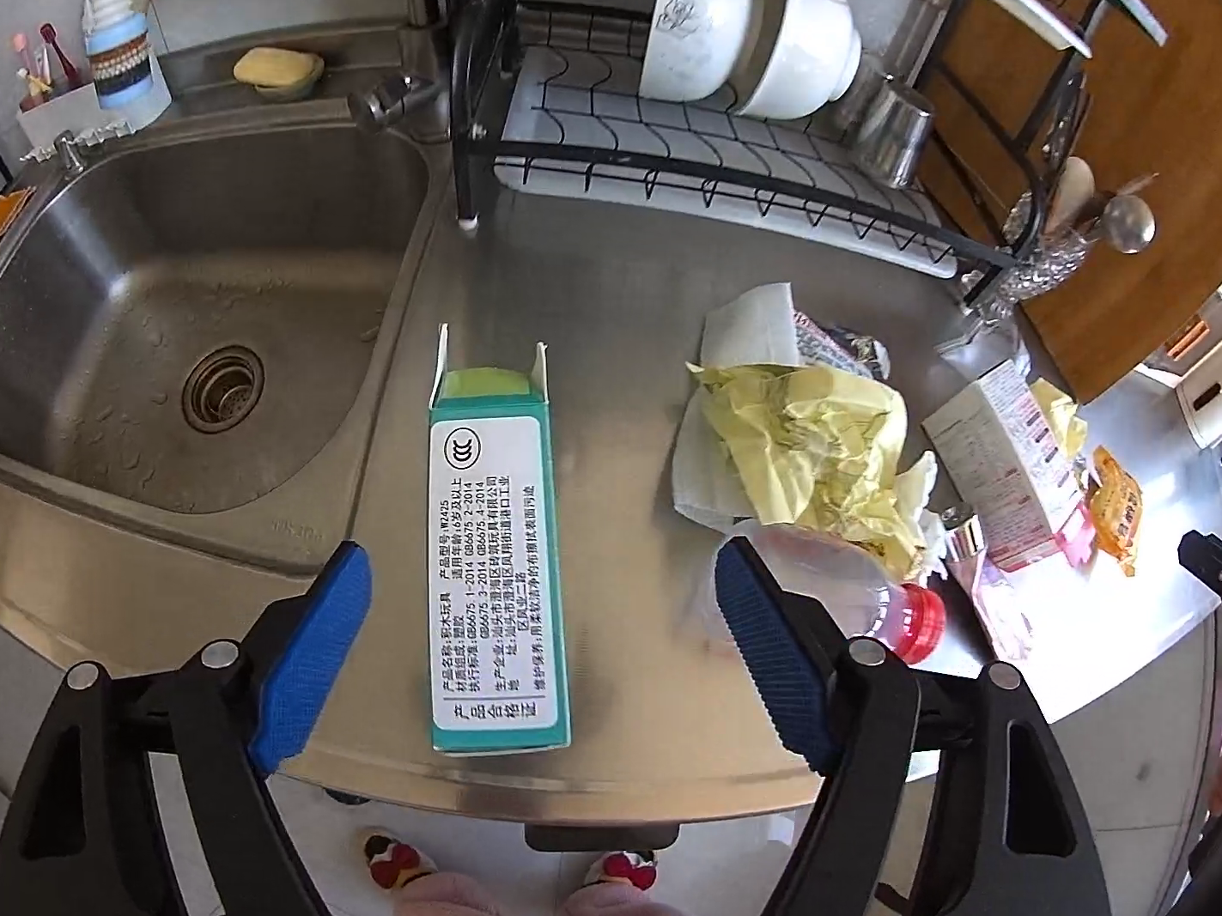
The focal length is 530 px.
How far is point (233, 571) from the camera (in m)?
0.224
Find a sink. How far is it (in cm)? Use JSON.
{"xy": [186, 335], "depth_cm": 55.1}
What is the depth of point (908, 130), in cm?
30.3
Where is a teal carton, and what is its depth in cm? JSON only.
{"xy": [495, 567], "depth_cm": 15.7}
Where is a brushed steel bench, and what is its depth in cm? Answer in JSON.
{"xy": [617, 267], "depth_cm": 32.5}
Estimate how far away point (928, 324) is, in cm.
32.9
